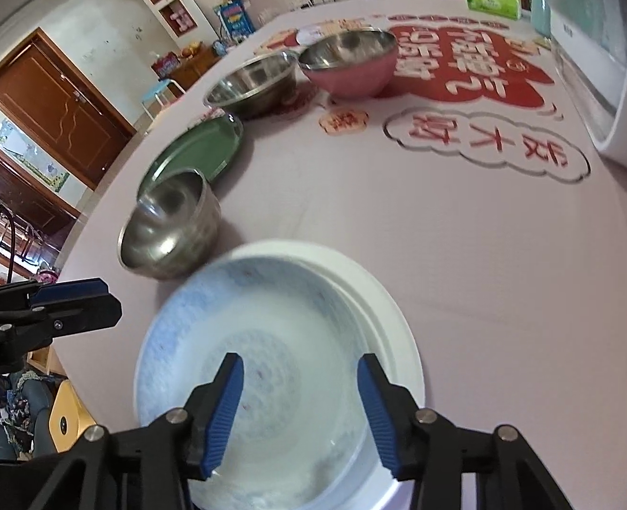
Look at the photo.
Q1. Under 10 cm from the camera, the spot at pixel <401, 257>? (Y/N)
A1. N

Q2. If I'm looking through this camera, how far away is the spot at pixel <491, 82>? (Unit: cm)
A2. About 27.3 cm.

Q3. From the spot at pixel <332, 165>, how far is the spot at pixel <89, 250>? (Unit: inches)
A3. The distance is about 16.4 in.

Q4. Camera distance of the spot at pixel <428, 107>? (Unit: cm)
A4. The camera is 27.6 cm from the spot at pixel <428, 107>.

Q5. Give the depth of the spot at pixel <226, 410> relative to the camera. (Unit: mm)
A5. It's 87 mm away.

